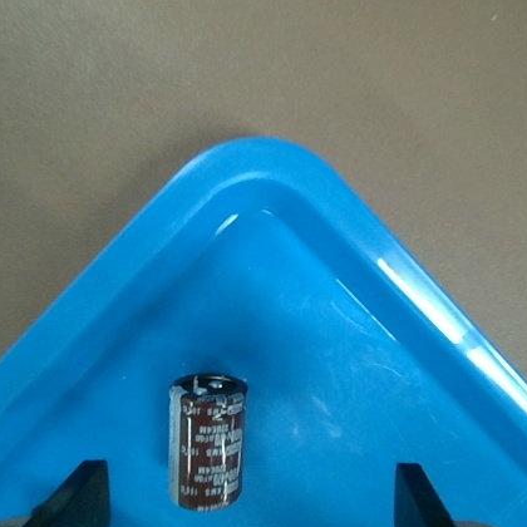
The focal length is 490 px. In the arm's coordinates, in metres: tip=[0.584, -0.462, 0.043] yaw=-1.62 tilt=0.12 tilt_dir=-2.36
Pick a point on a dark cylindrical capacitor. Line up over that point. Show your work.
Dark cylindrical capacitor: pixel (207, 403)
Spot straight below the gripper: (249, 431)
Gap right in the image ~ -0.015 m
Gap up in the image ~ 0.024 m
Image right, in the arm's axes = (cos(yaw), sin(yaw)) = (cos(-1.62), sin(-1.62)) = (-0.049, -0.999)
Image up, in the arm's axes = (-sin(yaw), cos(yaw)) = (0.999, -0.049)
Move = gap right * image right + gap up * image up = -0.015 * (-0.049, -0.999) + 0.024 * (0.999, -0.049) = (0.025, 0.014) m
New position = tip + move = (0.584, -0.462) + (0.025, 0.014) = (0.609, -0.448) m
Length of the move = sqrt(0.025**2 + 0.014**2) = 0.029 m
Lined up already (within 0.02 m)? 0.029 >= 0.02, so no
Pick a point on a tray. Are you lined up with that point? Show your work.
Tray: pixel (257, 274)
Spot straight below the gripper: (249, 431)
Gap right in the image ~ 0.006 m
Gap up in the image ~ 0.068 m
Image right, in the arm's axes = (cos(yaw), sin(yaw)) = (cos(-1.62), sin(-1.62)) = (-0.049, -0.999)
Image up, in the arm's axes = (-sin(yaw), cos(yaw)) = (0.999, -0.049)
Move = gap right * image right + gap up * image up = 0.006 * (-0.049, -0.999) + 0.068 * (0.999, -0.049) = (0.068, -0.009) m
New position = tip + move = (0.584, -0.462) + (0.068, -0.009) = (0.652, -0.471) m
Length of the move = sqrt(0.068**2 + (-0.009)**2) = 0.069 m
Lined up (within 0.02 m)? 0.069 >= 0.02, so no
